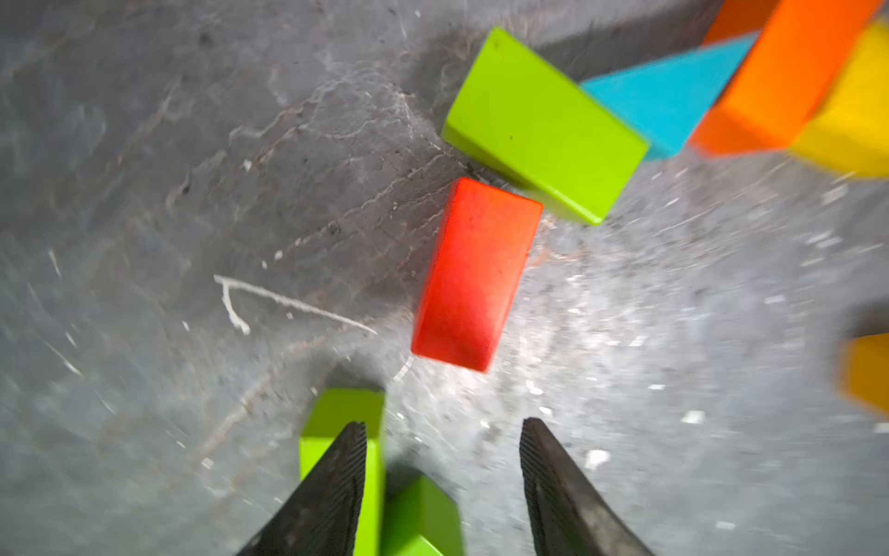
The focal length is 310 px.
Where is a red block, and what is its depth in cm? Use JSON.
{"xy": [489, 223], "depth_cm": 9.9}
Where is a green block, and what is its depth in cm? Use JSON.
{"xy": [523, 122], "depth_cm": 9.3}
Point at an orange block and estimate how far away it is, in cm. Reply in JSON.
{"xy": [782, 82], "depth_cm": 9.5}
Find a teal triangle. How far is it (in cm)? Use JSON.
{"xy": [662, 95], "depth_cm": 9.4}
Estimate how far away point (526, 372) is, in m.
0.144
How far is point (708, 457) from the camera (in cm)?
16.0
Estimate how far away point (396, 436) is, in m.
0.148
